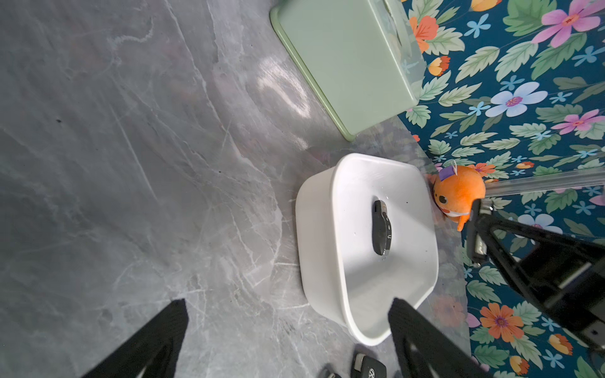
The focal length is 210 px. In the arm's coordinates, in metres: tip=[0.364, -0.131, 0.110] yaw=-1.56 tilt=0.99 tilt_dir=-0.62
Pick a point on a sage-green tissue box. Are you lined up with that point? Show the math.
Sage-green tissue box: at (349, 41)
Where the gripper would land if lowered straight down: (211, 286)
Error right in the picture: about 0.098 m
Error up in the picture: about 0.233 m
Picture right, in the arm's axes = (cos(yaw), sin(yaw)) = (cos(-1.56), sin(-1.56)) = (0.011, -1.000)
Picture up, in the arm's axes = (-sin(yaw), cos(yaw)) = (1.000, 0.011)
Move = error right * picture right + error up * picture up = 0.098 * (0.011, -1.000) + 0.233 * (1.000, 0.011) = (0.234, -0.095) m
Target = tip + move = (0.364, -0.131) + (0.234, -0.095) = (0.598, -0.226) m
Length of the move = sqrt(0.234^2 + (-0.095)^2) = 0.253 m
Lined up (within 0.02 m)? 0.253 >= 0.02, so no
